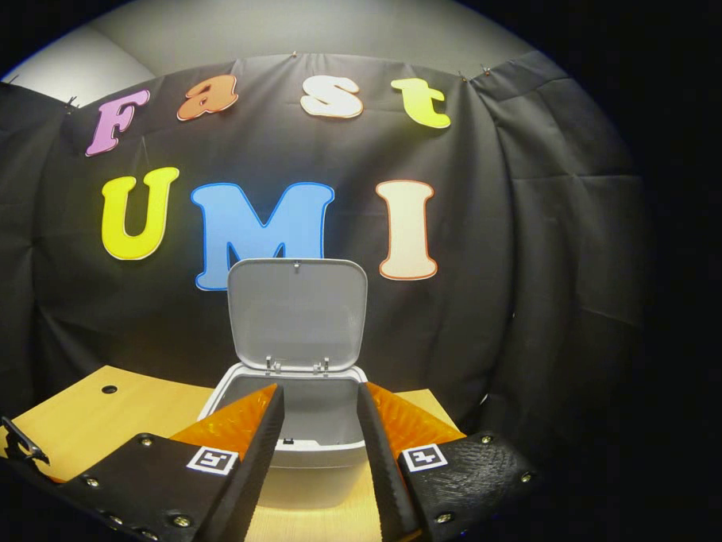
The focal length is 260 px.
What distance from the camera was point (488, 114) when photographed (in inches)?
29.33

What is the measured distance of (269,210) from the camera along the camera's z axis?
0.57 meters

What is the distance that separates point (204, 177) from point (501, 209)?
34.80 inches

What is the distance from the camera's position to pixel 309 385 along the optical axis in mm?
349

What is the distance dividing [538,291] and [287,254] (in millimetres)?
721

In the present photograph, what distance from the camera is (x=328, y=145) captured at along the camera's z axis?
0.60 meters

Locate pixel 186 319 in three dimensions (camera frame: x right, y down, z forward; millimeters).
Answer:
(-448, 143, 539)

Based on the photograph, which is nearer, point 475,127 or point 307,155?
point 307,155

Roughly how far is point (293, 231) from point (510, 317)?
0.72 meters

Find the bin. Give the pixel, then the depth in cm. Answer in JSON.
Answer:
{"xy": [304, 455], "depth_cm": 19.5}

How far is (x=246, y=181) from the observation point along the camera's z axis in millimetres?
550

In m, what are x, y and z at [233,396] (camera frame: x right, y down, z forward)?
(-0.178, 0.207, 0.293)

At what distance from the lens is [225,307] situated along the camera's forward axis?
0.56 m

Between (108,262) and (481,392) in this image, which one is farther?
(481,392)

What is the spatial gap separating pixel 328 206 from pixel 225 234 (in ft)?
0.87

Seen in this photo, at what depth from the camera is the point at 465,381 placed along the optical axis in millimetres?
725

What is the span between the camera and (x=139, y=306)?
497 mm
